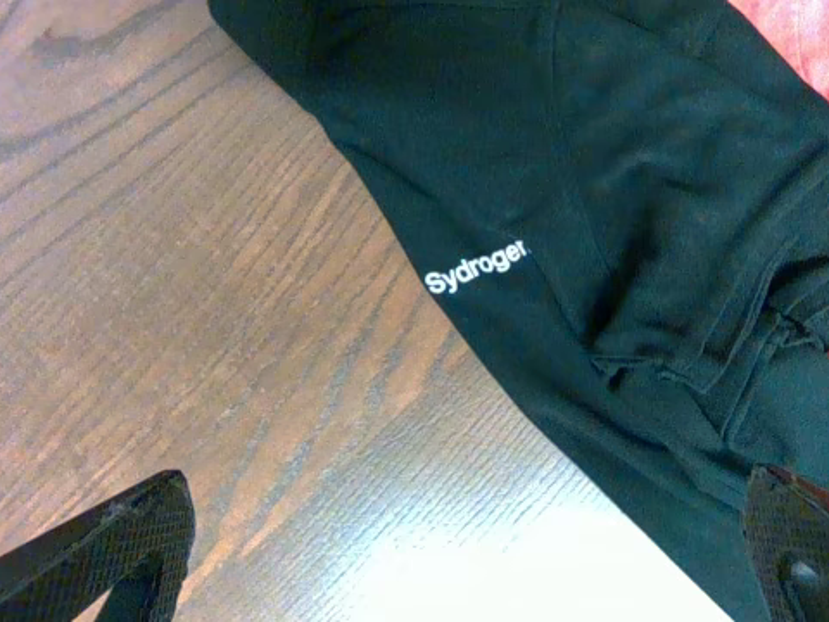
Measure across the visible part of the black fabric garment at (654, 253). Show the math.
True span ≈ 22.2 cm
Opposite edges: (513, 397), (813, 93)
Span in the image = √((813 − 513)² + (397 − 93)²) = 427 px
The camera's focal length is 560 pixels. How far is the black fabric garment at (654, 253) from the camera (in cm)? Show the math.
Distance from the camera = focal length × true span ÷ span in the image = 560 × 22.2 ÷ 427 = 29.1 cm
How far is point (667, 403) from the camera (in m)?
0.29
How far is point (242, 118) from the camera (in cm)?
30.8
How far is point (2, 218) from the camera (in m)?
0.30
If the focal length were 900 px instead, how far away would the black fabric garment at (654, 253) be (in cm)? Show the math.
Distance from the camera = focal length × true span ÷ span in the image = 900 × 22.2 ÷ 427 = 46.8 cm
